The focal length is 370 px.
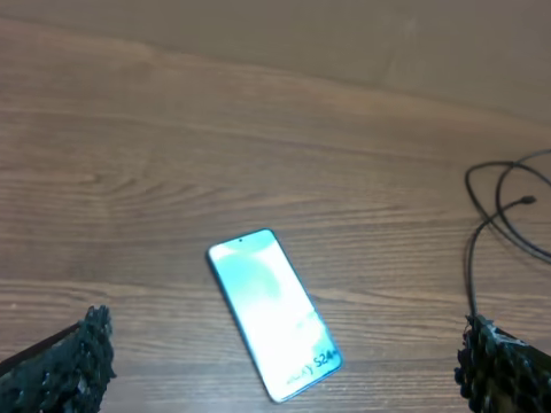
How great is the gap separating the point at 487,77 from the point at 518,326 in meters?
0.433

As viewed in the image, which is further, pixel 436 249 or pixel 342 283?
pixel 436 249

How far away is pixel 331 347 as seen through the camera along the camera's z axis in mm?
345

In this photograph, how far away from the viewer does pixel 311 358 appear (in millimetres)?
335

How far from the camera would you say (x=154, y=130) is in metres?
0.460

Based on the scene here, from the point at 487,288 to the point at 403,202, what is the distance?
0.145 meters

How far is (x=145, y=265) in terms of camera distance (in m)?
0.359

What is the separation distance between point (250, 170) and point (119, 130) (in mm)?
161

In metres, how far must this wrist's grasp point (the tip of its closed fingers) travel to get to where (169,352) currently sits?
0.259

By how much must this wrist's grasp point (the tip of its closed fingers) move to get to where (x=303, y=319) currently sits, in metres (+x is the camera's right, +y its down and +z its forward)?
(0.024, 0.074, 0.260)

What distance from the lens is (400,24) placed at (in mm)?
553

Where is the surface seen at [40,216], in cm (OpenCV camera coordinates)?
(-22.4, 0.9, 36.4)

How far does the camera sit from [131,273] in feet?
1.154

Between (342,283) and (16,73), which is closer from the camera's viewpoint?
(342,283)

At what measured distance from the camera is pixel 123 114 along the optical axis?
1.523 feet

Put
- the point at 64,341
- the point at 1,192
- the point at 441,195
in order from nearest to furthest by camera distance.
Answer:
the point at 64,341, the point at 1,192, the point at 441,195

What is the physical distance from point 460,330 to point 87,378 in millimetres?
408

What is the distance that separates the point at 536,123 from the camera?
2.298ft

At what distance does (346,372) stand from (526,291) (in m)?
0.274

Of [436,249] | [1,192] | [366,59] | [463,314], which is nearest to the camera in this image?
[1,192]

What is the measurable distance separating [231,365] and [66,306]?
14.9cm

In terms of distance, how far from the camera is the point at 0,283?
0.322m

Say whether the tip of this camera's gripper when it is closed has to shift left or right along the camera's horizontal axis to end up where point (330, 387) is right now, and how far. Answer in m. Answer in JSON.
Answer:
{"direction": "right", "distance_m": 0.046}

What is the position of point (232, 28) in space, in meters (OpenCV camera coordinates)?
(-0.062, -0.260, 0.544)

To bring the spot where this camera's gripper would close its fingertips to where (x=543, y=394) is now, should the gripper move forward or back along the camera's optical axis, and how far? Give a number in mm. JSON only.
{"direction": "back", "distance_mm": 30}

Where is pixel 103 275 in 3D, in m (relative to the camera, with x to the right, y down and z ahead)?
(-0.156, 0.063, 0.345)
